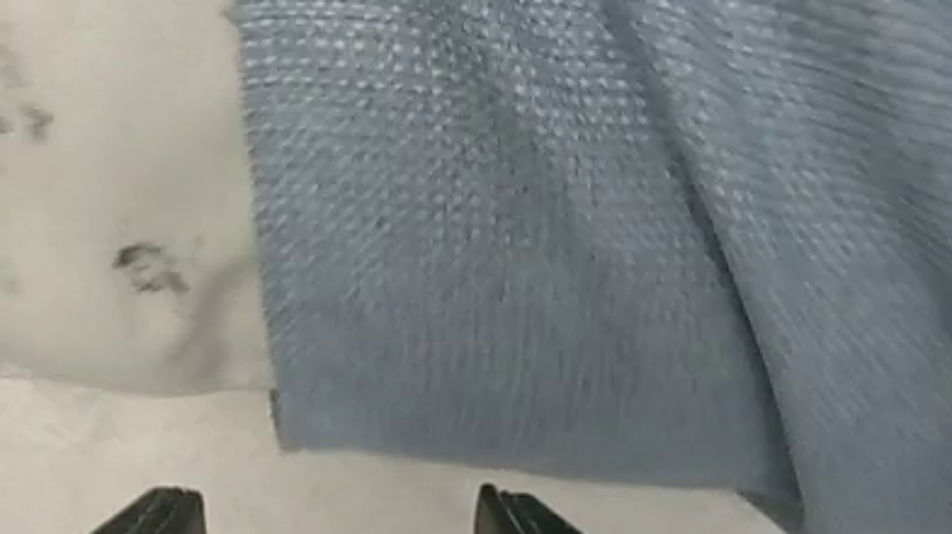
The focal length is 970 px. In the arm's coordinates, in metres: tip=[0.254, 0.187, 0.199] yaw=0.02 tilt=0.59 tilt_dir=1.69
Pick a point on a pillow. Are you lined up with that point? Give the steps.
Pillow: at (18, 197)
Where the gripper would land: (361, 274)
Offset right in the picture ≈ -0.066 m
Offset up in the picture ≈ 0.040 m
Picture right, in the arm's axes = (cos(yaw), sin(yaw)) = (cos(0.02), sin(0.02)) = (1.000, 0.020)
Picture up, in the arm's axes = (-sin(yaw), cos(yaw)) = (-0.020, 1.000)
Move = offset right × picture right + offset up × picture up = -0.066 × (1.000, 0.020) + 0.040 × (-0.020, 1.000) = (-0.067, 0.039) m
New position = tip + move = (0.254, 0.187) + (-0.067, 0.039) = (0.187, 0.226) m
Length of the move = √((-0.067)² + 0.039²) = 0.078 m
Lined up (within 0.02 m)? 0.078 ≥ 0.02, so no
